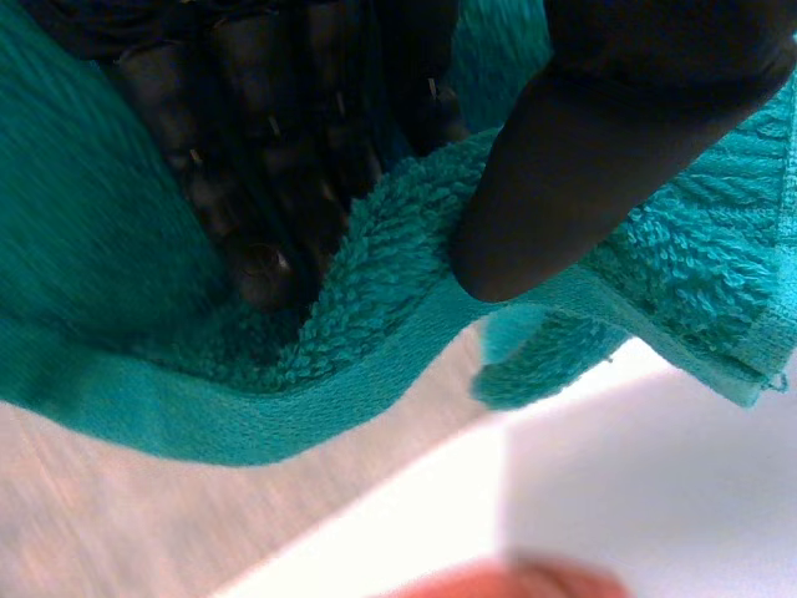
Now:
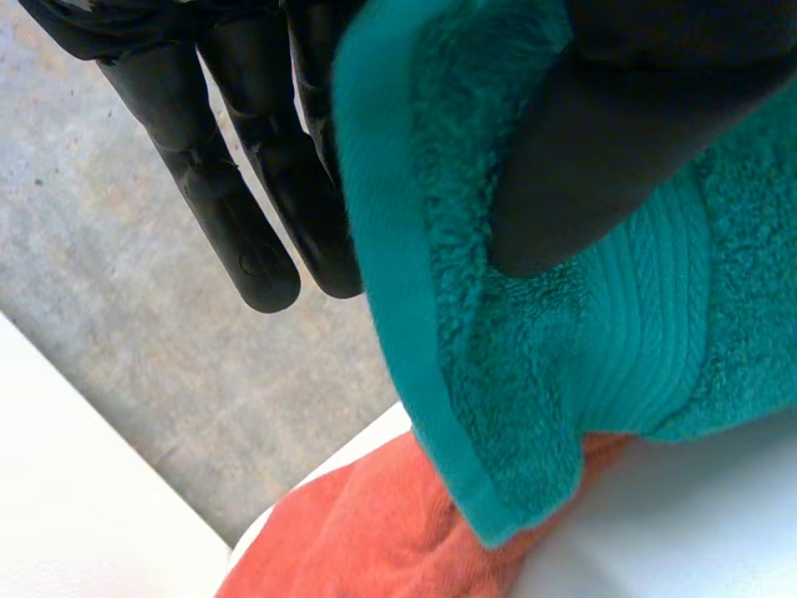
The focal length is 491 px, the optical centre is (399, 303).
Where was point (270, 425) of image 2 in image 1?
[146, 549]
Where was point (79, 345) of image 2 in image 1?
out of view
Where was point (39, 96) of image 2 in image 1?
out of view
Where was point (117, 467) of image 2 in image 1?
out of view
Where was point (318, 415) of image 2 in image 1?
[208, 542]
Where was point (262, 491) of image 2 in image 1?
out of view
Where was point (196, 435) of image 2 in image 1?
[43, 555]
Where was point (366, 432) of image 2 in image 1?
[262, 571]
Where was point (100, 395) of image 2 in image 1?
out of view
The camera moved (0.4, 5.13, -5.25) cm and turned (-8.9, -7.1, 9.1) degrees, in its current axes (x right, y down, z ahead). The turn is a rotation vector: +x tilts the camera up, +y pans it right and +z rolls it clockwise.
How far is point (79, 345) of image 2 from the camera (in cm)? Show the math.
Same point in image 1: out of view, so can't triangulate
Estimated depth: about 56.5 cm
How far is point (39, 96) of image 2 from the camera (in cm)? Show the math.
Same point in image 1: out of view, so can't triangulate
Estimated depth: about 53.4 cm
